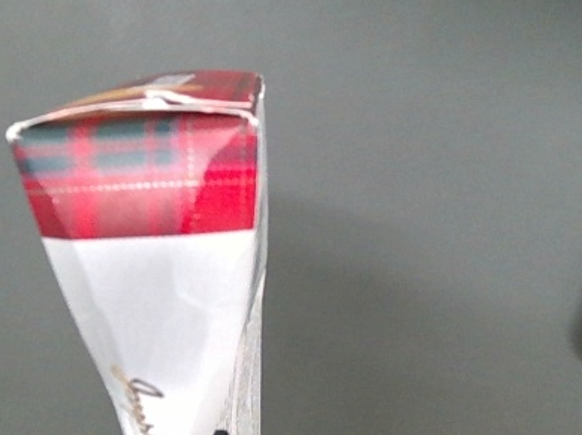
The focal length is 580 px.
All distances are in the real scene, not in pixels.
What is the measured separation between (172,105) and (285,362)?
1.373 feet

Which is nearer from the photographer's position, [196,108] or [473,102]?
[196,108]

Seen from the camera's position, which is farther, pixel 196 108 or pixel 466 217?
pixel 466 217

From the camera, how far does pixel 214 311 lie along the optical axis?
0.095m

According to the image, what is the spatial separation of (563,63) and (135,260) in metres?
0.448

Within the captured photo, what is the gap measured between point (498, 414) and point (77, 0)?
1.564 feet

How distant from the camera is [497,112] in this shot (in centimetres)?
46.2

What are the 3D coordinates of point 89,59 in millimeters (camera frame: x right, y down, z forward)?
(-149, -116, 425)

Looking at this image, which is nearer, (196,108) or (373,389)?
(196,108)

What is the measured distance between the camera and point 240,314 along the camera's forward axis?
0.326ft

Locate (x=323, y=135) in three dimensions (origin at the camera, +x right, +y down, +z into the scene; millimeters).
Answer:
(24, -61, 451)

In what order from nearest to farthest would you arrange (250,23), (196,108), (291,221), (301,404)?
1. (196,108)
2. (250,23)
3. (291,221)
4. (301,404)

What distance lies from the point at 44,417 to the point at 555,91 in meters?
0.489

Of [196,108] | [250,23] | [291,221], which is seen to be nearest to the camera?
[196,108]

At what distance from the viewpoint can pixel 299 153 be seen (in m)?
0.452

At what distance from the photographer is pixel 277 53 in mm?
437

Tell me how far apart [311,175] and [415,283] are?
12.3 centimetres

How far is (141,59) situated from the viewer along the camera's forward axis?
0.428m

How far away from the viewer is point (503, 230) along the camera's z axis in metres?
0.479

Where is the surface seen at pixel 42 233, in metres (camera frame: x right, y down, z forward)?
(-0.040, 0.003, 0.091)

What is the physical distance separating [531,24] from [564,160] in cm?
10.5

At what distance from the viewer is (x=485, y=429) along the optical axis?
1.676 feet

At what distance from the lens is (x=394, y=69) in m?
0.448
